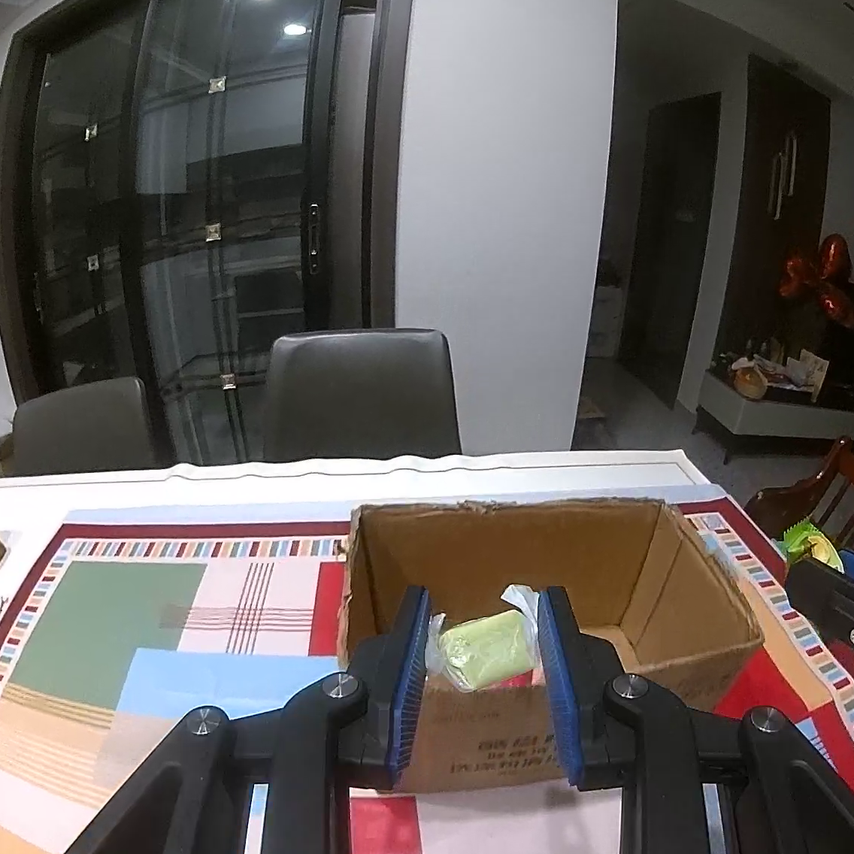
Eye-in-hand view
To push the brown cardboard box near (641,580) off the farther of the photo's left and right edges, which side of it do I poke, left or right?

right

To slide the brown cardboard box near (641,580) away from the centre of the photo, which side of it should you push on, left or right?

left

